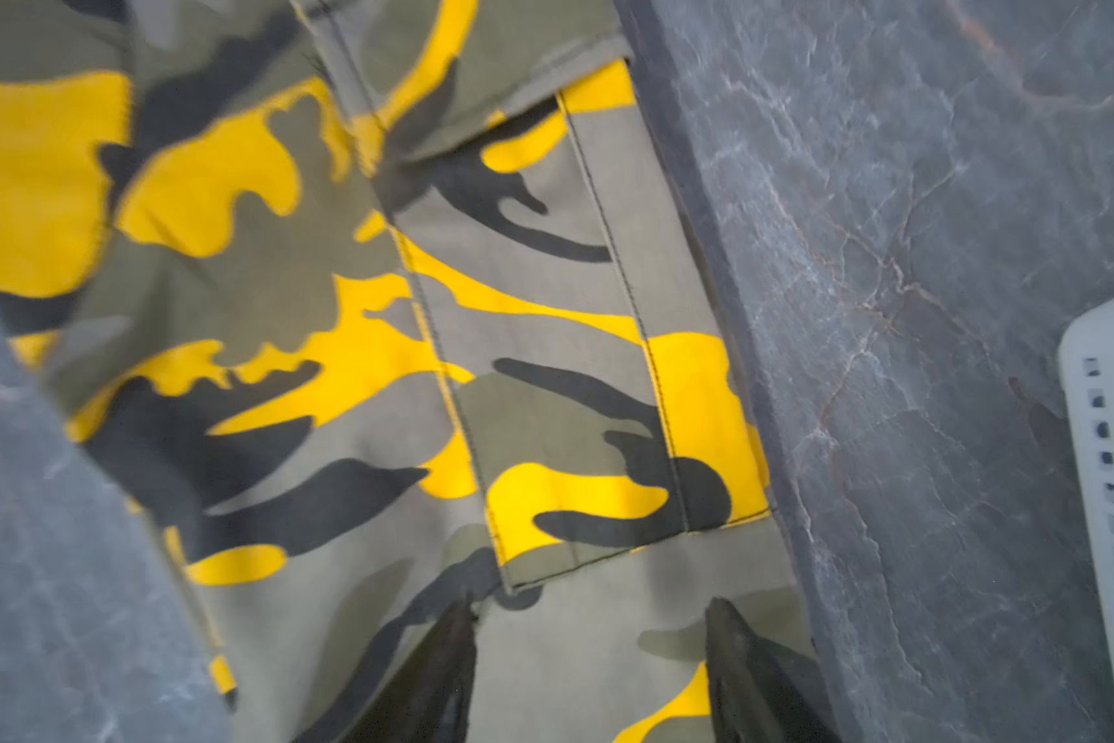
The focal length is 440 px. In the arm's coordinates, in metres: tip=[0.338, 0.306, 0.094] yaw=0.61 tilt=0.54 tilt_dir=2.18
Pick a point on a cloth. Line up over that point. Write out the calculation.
Cloth: pixel (323, 239)
Where the gripper would land: (583, 535)
Error right in the image ≈ -0.093 m
Error up in the image ≈ 0.101 m
Image right, in the arm's axes = (cos(yaw), sin(yaw)) = (cos(0.61), sin(0.61)) = (0.820, 0.573)
Image up, in the arm's axes = (-sin(yaw), cos(yaw)) = (-0.573, 0.820)
Move = error right × image right + error up × image up = -0.093 × (0.820, 0.573) + 0.101 × (-0.573, 0.820) = (-0.134, 0.030) m
Goal = tip + move = (0.338, 0.306) + (-0.134, 0.030) = (0.204, 0.336) m
Distance to move = √((-0.134)² + 0.030²) = 0.137 m
Already lined up (within 0.02 m)? 0.137 ≥ 0.02, so no
